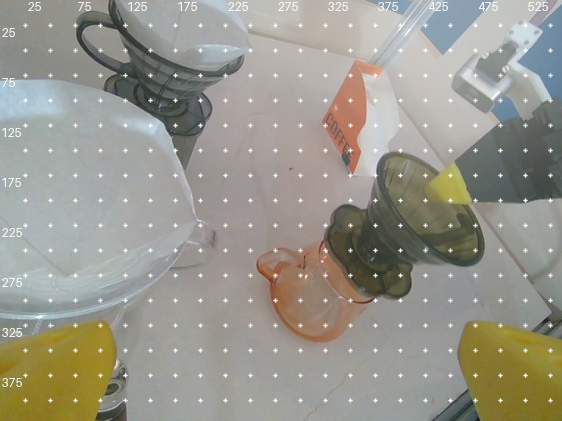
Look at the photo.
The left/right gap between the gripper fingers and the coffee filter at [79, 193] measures 91 mm to the left.
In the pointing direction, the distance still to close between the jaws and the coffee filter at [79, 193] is 69 mm.
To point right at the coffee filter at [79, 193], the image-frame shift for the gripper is up.
